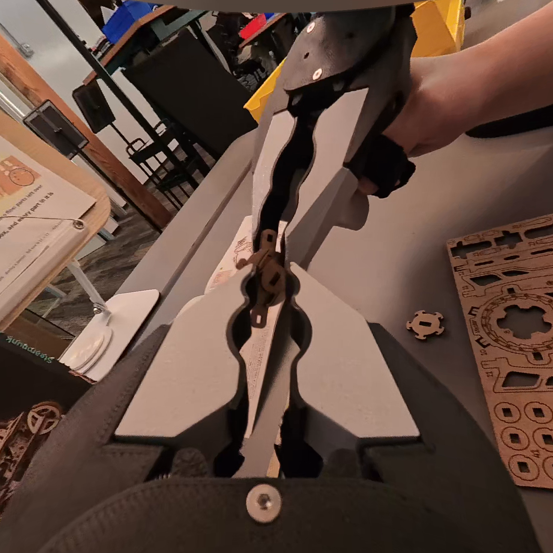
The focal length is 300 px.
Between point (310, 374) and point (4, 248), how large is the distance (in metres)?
0.381

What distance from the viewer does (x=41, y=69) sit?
4.107 meters

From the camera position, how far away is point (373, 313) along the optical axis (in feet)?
0.762

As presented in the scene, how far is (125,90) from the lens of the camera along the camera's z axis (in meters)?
4.183

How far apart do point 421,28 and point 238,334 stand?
439mm

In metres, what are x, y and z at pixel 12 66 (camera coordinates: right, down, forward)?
(-1.913, -1.508, 2.271)

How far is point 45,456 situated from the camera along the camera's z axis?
5.9cm

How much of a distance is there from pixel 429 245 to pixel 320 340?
0.660 feet

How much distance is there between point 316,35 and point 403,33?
5.8cm

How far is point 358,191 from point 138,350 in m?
0.149

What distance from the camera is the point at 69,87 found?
4248mm

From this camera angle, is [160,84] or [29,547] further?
[160,84]

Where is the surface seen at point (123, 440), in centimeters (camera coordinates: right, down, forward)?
(-3.2, 3.5, 6.2)

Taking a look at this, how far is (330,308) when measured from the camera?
101 mm

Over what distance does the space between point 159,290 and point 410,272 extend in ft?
1.190

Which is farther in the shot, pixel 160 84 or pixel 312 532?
pixel 160 84

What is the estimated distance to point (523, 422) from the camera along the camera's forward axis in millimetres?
142

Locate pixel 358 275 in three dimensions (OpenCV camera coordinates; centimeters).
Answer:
(7.2, 0.1, 26.8)

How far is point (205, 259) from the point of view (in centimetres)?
44.7

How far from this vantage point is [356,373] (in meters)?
0.077
